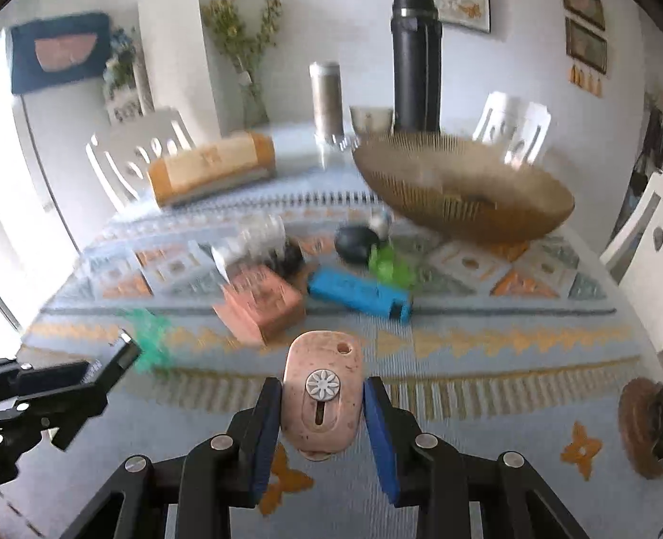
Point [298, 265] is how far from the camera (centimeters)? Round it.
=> 25 centimeters
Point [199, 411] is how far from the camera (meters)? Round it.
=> 0.15 meters
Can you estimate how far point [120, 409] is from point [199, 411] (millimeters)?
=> 67 millimeters
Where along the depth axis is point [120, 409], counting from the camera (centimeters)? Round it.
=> 15 centimeters
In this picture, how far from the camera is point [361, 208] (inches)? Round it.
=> 14 inches
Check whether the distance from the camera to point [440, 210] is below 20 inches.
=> Yep
